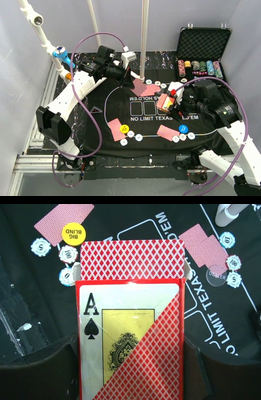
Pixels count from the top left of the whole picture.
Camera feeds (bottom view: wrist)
The spot at [64, 233] sits 14.9 in from the camera.
Taking depth into account, the spot at [209, 377] and the spot at [177, 215] are 17.2 in apart.
The 3D distance between the spot at [168, 241] and the spot at [172, 220] comes to 13.7 in.
The distance from the camera to the spot at [177, 215] is 16.2 in.
Relative to the camera, the spot at [77, 375] sits at a depth of 2.9 in.
In this image, the depth of the spot at [36, 226] is roughly 14.9 in.
The z-distance from the camera to the spot at [209, 377] is 1.8 in.
